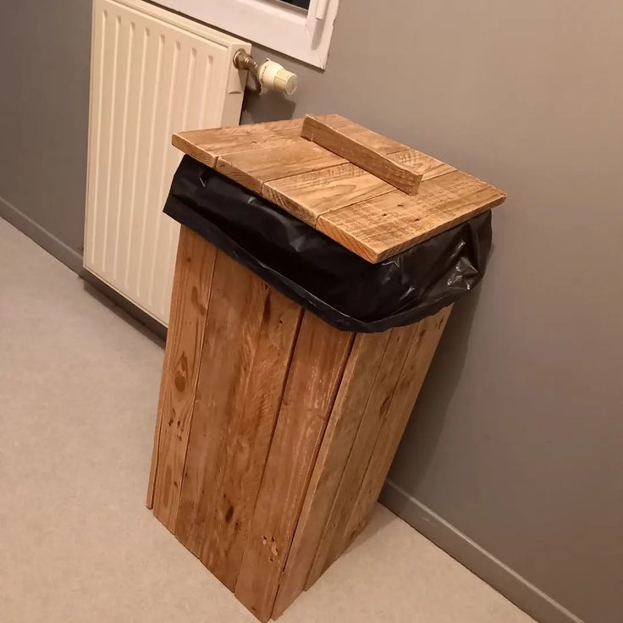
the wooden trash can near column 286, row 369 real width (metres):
0.40
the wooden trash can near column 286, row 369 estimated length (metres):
0.76
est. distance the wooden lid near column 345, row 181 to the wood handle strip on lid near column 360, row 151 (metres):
0.08
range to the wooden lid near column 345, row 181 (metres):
1.39
